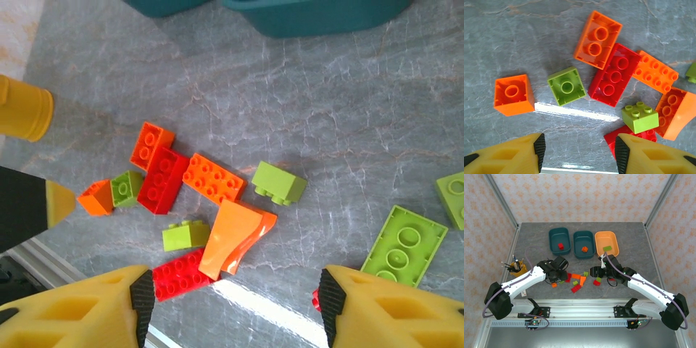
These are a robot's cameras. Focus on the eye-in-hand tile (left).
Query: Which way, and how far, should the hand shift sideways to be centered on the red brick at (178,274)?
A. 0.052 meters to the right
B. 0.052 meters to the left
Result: B. 0.052 meters to the left
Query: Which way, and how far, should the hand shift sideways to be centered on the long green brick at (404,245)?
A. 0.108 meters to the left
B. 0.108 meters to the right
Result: B. 0.108 meters to the right
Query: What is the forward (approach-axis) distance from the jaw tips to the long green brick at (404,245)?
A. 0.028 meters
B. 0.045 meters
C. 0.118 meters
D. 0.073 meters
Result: D. 0.073 meters
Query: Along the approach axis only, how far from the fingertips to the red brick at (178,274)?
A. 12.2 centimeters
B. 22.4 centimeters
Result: A. 12.2 centimeters
